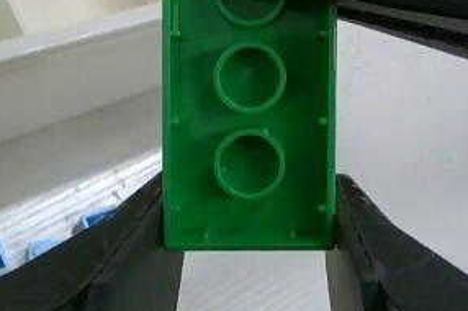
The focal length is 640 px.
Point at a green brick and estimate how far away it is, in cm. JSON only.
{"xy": [247, 51], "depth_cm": 12.3}
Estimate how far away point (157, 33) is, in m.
0.252
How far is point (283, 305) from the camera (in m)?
0.308
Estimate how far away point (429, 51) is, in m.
0.425
